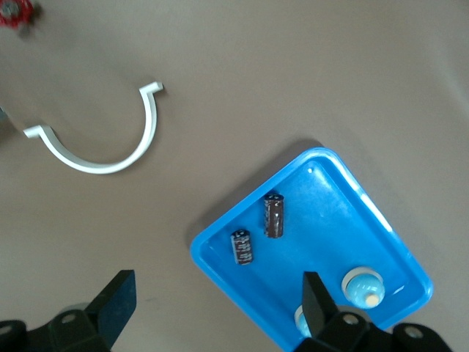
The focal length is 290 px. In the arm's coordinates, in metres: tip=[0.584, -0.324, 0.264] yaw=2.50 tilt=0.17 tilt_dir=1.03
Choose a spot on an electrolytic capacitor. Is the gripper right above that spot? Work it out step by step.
Electrolytic capacitor: pixel (242, 236)
Going straight down, the gripper lands at: (226, 174)
Error right in the image: about 0.021 m
Error up in the image: about -0.089 m
Image right, in the arm's axes = (cos(yaw), sin(yaw)) = (cos(2.50), sin(2.50)) = (-0.801, 0.598)
Image up, in the arm's axes = (-sin(yaw), cos(yaw)) = (-0.598, -0.801)
Move = error right * image right + error up * image up = 0.021 * (-0.801, 0.598) + (-0.089) * (-0.598, -0.801) = (0.036, 0.084) m
Goal = tip + move = (0.584, -0.324) + (0.036, 0.084) = (0.620, -0.240) m
Distance to move = sqrt(0.036^2 + 0.084^2) = 0.091 m
Lined up (within 0.02 m)? 0.091 >= 0.02, so no
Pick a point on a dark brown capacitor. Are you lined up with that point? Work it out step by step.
Dark brown capacitor: pixel (272, 201)
Going straight down, the gripper lands at: (226, 174)
Error right in the image: about 0.065 m
Error up in the image: about -0.034 m
Image right, in the arm's axes = (cos(yaw), sin(yaw)) = (cos(2.50), sin(2.50)) = (-0.801, 0.598)
Image up, in the arm's axes = (-sin(yaw), cos(yaw)) = (-0.598, -0.801)
Move = error right * image right + error up * image up = 0.065 * (-0.801, 0.598) + (-0.034) * (-0.598, -0.801) = (-0.032, 0.066) m
Goal = tip + move = (0.584, -0.324) + (-0.032, 0.066) = (0.552, -0.258) m
Distance to move = sqrt((-0.032)^2 + 0.066^2) = 0.073 m
Lined up (within 0.02 m)? 0.073 >= 0.02, so no
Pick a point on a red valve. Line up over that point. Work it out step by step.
Red valve: pixel (17, 12)
Going straight down, the gripper lands at: (226, 174)
Error right in the image: about -0.252 m
Error up in the image: about 0.216 m
Image right, in the arm's axes = (cos(yaw), sin(yaw)) = (cos(2.50), sin(2.50)) = (-0.801, 0.598)
Image up, in the arm's axes = (-sin(yaw), cos(yaw)) = (-0.598, -0.801)
Move = error right * image right + error up * image up = -0.252 * (-0.801, 0.598) + 0.216 * (-0.598, -0.801) = (0.073, -0.324) m
Goal = tip + move = (0.584, -0.324) + (0.073, -0.324) = (0.657, -0.648) m
Distance to move = sqrt(0.073^2 + (-0.324)^2) = 0.332 m
Lined up before moving (within 0.02 m)? 0.332 >= 0.02, so no
